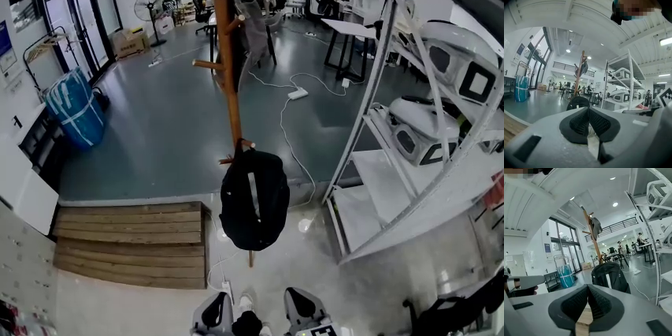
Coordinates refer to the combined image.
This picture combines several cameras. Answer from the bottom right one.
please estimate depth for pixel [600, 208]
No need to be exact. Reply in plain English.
The camera's distance to pixel [600, 208] comes out to 4.8 m.
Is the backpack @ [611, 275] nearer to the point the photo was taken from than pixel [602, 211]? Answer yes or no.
Yes
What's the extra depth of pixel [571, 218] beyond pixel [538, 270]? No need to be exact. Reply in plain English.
The depth of pixel [571, 218] minus the depth of pixel [538, 270] comes out to 3.0 m.
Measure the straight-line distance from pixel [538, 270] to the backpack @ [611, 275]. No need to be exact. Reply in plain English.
The backpack @ [611, 275] lies at a distance from pixel [538, 270] of about 2.4 m.
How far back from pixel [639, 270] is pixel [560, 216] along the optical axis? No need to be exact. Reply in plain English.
Compared with pixel [639, 270], pixel [560, 216] is farther from the lens by 2.4 m.
